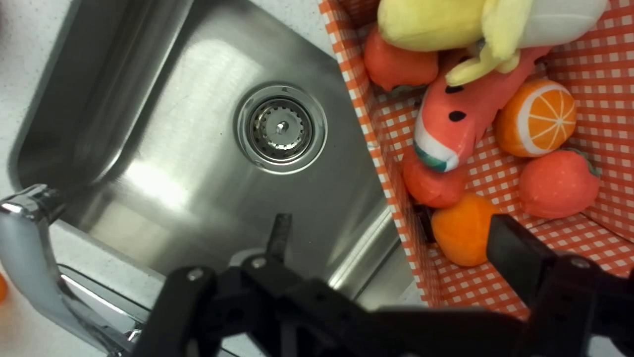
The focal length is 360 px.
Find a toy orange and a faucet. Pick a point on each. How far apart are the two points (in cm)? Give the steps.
Toy orange: pixel (536, 120), depth ≈ 25.3 cm
Faucet: pixel (31, 208), depth ≈ 18.4 cm
Gap in the image plane ≈ 30.2 cm
Depth gap = 25.3 − 18.4 = 6.9 cm
Distance = √(gap in the image plane² + depth gap²) = √(30.2² + 6.9²) = 31.0 cm
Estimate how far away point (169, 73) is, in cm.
44.0
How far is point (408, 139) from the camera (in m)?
0.306
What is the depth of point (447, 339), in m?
0.085
